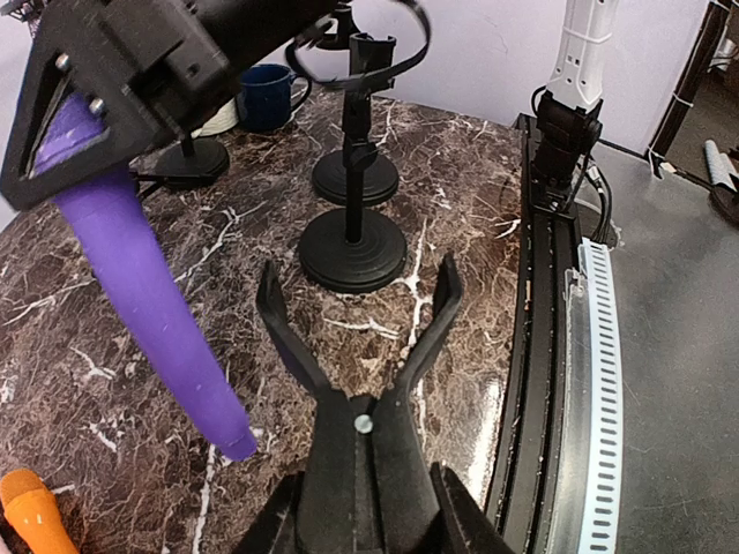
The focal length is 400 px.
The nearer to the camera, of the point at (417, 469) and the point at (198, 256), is the point at (417, 469).
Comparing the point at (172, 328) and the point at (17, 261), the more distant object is the point at (17, 261).
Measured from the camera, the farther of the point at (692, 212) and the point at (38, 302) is the point at (692, 212).
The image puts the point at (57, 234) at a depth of 42.4 centimeters.
